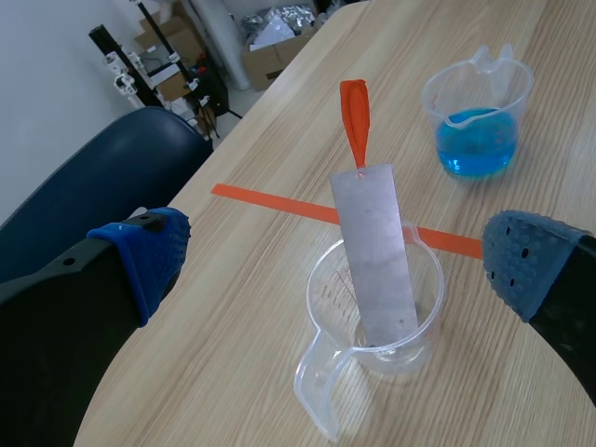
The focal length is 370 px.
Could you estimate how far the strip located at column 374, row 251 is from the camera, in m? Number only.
0.272

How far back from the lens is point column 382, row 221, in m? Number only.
0.263

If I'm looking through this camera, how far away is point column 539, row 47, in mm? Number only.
468

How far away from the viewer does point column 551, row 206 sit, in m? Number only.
0.327

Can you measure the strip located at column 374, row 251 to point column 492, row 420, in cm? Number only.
13.8

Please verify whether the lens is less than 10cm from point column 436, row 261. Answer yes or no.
No.

